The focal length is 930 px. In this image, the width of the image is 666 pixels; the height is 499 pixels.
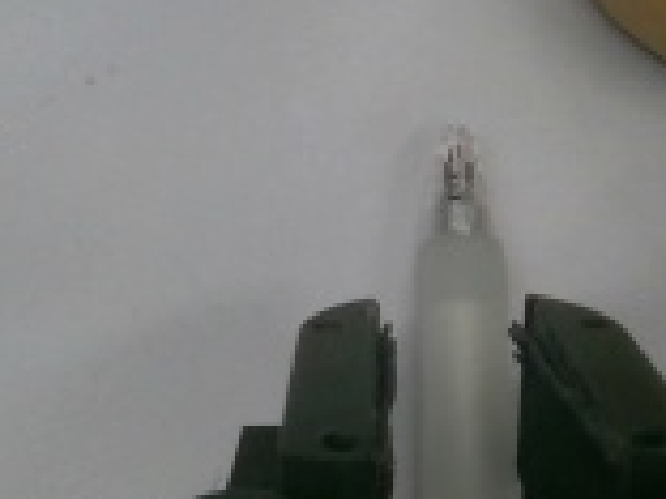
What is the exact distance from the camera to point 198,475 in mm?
116

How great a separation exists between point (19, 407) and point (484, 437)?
0.062m

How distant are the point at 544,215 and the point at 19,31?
7.9 centimetres

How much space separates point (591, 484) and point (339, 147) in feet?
0.219

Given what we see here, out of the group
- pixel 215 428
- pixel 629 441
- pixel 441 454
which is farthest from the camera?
pixel 215 428

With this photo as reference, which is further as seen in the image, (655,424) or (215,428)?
(215,428)

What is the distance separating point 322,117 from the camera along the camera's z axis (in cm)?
13.1

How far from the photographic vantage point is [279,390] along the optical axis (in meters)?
0.119

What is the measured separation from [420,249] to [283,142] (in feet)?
0.081

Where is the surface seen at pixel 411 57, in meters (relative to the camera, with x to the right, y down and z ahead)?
(0.011, -0.027, 0.134)

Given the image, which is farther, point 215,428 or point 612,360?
point 215,428

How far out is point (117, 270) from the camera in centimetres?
12.5

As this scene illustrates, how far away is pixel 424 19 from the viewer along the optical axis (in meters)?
0.136

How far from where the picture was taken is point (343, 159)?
0.424 ft

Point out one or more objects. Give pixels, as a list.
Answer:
- clear pen (463,432)

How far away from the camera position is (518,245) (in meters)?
0.124

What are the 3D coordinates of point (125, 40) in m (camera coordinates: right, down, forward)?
(-0.030, -0.030, 0.137)

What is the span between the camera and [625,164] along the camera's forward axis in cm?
12.8
